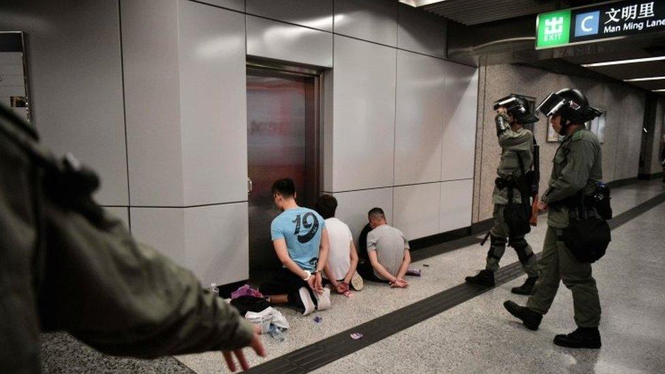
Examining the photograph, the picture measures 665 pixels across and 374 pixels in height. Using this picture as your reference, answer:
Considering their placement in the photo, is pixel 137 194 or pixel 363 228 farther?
pixel 363 228

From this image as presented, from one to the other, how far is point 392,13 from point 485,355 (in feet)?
12.8

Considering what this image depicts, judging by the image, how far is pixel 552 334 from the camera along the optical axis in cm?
333

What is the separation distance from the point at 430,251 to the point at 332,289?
2.13m

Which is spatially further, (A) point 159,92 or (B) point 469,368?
(A) point 159,92

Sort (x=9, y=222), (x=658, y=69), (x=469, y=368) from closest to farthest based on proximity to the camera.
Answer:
(x=9, y=222) → (x=469, y=368) → (x=658, y=69)

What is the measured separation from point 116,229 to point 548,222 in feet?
10.6

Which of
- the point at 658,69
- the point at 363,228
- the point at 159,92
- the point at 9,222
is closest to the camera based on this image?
the point at 9,222

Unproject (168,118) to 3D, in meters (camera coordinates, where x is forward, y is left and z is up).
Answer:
(3.46, 1.32, 0.55)

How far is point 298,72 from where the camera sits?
450 centimetres

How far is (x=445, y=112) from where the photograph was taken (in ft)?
19.9

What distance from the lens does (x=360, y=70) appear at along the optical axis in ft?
15.9

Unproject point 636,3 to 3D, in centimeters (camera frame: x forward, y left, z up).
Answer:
(394, -278, 168)

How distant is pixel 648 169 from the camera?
1628 cm

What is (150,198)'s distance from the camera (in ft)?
11.7

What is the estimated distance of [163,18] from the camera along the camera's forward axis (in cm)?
337

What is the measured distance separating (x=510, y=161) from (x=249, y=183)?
2.58 metres

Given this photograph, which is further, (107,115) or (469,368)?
(107,115)

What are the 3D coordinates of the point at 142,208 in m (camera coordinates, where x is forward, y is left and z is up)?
(3.58, 1.58, -0.18)

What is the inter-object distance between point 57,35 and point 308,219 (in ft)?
8.15

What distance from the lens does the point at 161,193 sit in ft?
11.6

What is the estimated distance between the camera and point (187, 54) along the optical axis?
3463mm

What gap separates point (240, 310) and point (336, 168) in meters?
1.90
